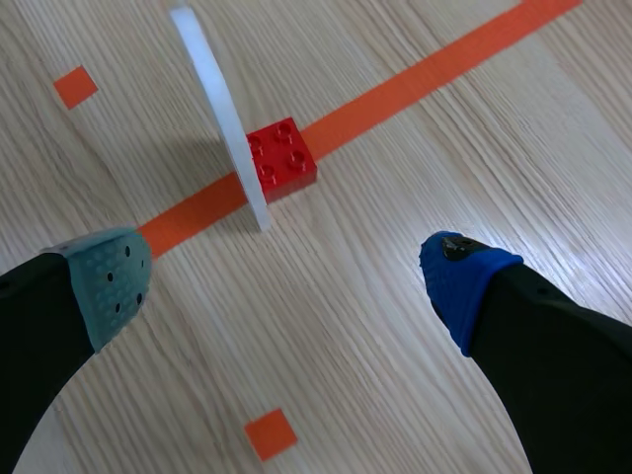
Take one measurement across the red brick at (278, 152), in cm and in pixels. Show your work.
True size ≈ 3.4 cm
Endpoints: (267, 126), (294, 190)
Apparent size = √((294 - 267)² + (190 - 126)²) = 69 px
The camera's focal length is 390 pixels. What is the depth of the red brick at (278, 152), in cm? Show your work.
Depth = focal length × true size / apparent size = 390 × 3.4 / 69 = 19.2 cm
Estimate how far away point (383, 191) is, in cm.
20.9
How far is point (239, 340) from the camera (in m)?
0.20
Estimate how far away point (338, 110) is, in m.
0.22
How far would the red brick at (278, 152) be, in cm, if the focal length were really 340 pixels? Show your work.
Depth = focal length × true size / apparent size = 340 × 3.4 / 69 = 16.8 cm
